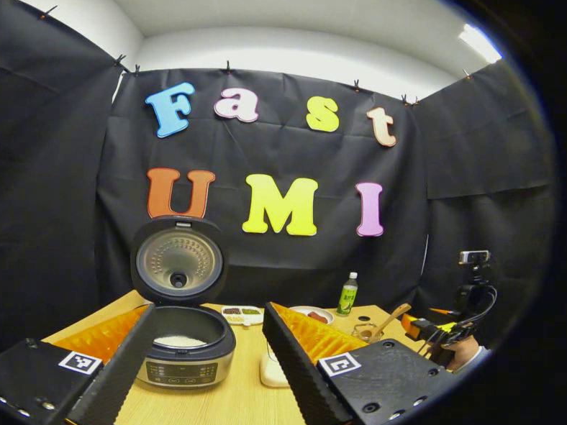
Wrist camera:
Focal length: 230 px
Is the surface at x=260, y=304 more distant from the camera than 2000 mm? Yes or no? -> no
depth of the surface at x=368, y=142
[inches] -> 46.5 in
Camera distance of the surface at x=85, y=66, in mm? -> 571 mm
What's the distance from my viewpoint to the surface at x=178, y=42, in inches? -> 42.0 in
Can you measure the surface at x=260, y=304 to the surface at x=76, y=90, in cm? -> 143.5 cm
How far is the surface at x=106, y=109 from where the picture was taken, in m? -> 0.795 m
